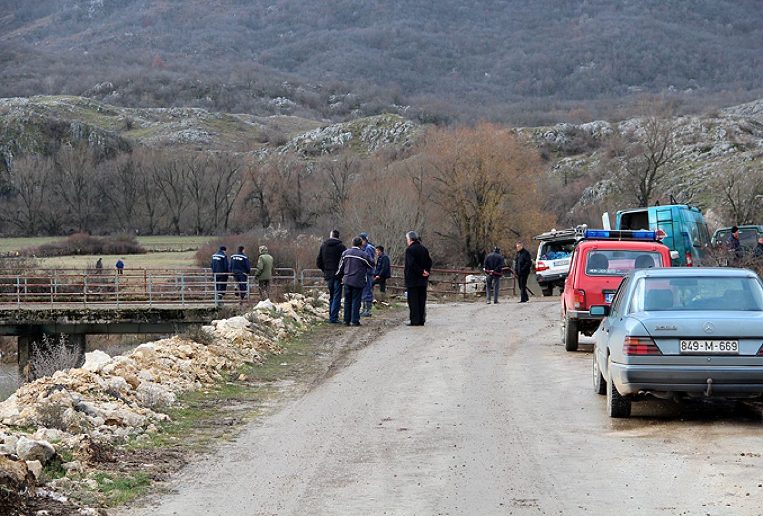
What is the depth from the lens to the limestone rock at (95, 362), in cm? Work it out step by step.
Edges: (84, 360), (111, 360)
Physical size parallel to the image plane ≈ 35.0 cm
Apparent size = 111 - 84 = 27 px
Focal length ≈ 950 px
Depth = focal length * physical size / apparent size = 950 * 35.0 / 27 = 1231.5 cm
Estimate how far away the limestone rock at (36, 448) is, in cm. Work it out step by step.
Edges: (16, 446), (56, 454)
Physical size parallel to the image plane ≈ 32.9 cm
Apparent size = sqrt((56 - 16)^2 + (454 - 446)^2) = 41 px
Depth = focal length * physical size / apparent size = 950 * 32.9 / 41 = 762.3 cm
